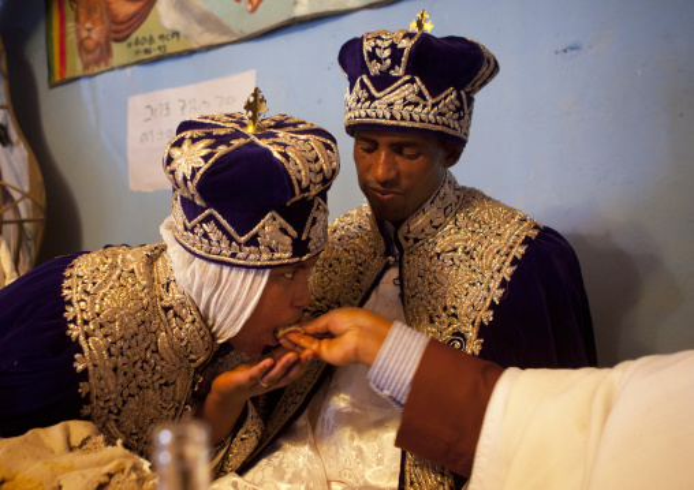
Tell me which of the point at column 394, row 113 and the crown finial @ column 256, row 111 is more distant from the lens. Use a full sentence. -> In terms of distance to the camera, between the point at column 394, row 113 and the crown finial @ column 256, row 111 the larger belongs to the point at column 394, row 113.
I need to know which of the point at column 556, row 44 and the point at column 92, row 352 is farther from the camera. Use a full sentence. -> From the camera's viewpoint, the farther of the point at column 556, row 44 and the point at column 92, row 352 is the point at column 556, row 44.
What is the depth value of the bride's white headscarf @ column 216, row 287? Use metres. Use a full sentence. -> Looking through the camera, the bride's white headscarf @ column 216, row 287 is about 1.36 m away.
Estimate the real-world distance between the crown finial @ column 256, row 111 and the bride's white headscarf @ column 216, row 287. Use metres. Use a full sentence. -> Measured point to point, the crown finial @ column 256, row 111 and the bride's white headscarf @ column 216, row 287 are 0.27 m apart.
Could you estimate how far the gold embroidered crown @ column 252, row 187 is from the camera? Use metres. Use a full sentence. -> Seen from the camera, the gold embroidered crown @ column 252, row 187 lies at a depth of 1.28 m.
